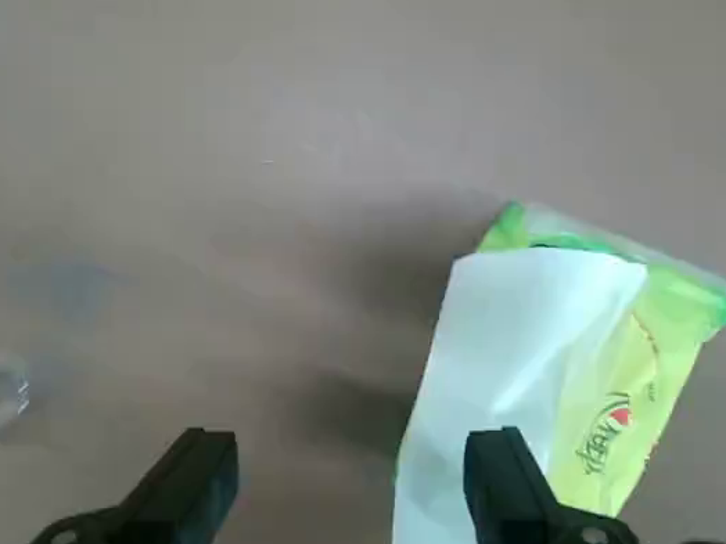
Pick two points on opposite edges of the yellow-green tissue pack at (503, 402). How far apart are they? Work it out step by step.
Actual span ≈ 9.4 cm
Edge pixels: (425, 372), (647, 458)
Span in pixels = √((647 − 425)² + (458 − 372)²) = 238 px
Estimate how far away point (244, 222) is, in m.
0.265
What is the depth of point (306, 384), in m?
0.273
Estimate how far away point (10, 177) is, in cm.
27.1
